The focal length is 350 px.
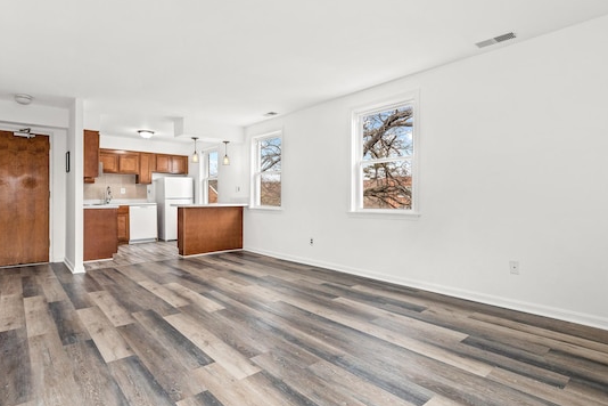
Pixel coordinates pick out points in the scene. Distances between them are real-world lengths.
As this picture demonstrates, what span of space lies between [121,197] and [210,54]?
239 inches

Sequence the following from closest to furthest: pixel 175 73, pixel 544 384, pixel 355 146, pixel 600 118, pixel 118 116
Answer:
pixel 544 384 < pixel 600 118 < pixel 175 73 < pixel 355 146 < pixel 118 116

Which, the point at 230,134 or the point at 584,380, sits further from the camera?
the point at 230,134

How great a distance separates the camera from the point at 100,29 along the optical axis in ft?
8.83

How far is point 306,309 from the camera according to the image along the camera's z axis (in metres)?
3.22

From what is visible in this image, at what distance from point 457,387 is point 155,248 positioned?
6183 mm

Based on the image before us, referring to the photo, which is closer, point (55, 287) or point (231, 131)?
point (55, 287)

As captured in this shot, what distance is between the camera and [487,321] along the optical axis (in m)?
3.01

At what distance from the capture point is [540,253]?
124 inches

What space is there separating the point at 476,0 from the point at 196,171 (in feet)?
23.8

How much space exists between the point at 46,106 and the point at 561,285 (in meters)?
6.53

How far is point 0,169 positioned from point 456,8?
6.01m

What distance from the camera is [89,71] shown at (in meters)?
3.56

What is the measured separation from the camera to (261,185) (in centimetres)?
650

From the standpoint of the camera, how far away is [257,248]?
629 cm

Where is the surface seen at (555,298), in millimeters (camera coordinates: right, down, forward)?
(2095, 796, 3102)

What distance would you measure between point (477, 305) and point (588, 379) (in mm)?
1309

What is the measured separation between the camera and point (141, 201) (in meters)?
8.43

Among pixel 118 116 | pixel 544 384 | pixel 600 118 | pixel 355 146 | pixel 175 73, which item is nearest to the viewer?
pixel 544 384

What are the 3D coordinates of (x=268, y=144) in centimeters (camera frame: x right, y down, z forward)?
(-67, -108, 637)

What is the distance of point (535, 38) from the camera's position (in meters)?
3.12

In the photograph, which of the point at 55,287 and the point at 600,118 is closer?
the point at 600,118

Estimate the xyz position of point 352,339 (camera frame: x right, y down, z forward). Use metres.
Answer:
(0.34, 0.99, 2.59)
